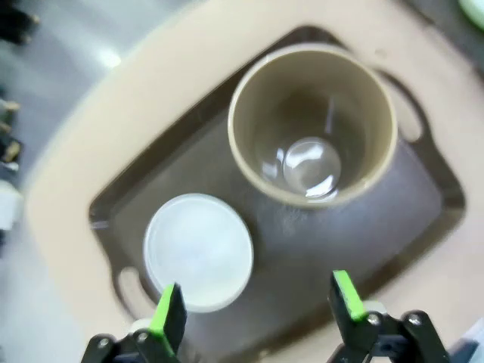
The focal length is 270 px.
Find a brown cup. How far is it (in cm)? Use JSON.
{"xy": [311, 125], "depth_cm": 25.6}
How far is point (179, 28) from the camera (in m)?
0.32
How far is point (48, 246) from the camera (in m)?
0.32
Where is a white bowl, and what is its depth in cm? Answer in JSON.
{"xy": [198, 252], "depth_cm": 28.1}
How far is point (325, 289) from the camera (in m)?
0.27
